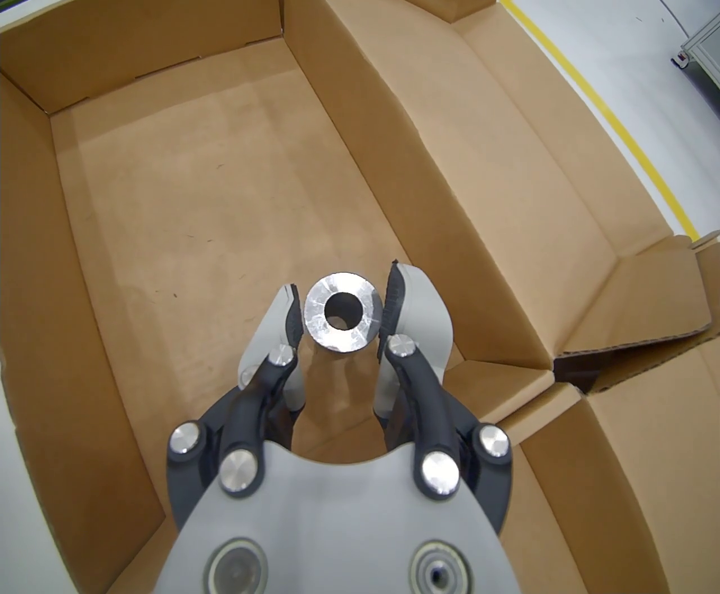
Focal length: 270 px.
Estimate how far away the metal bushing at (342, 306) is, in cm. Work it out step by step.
Actual span ≈ 3.7 cm
Edge pixels: (336, 352), (348, 273)
Apparent span = sqrt((348 - 336)^2 + (352 - 273)^2) = 80 px
Distance from the camera = focal length * actual span / apparent span = 270 * 3.7 / 80 = 12.5 cm
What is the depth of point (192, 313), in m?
0.170
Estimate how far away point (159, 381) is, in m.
0.159
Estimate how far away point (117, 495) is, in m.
0.120
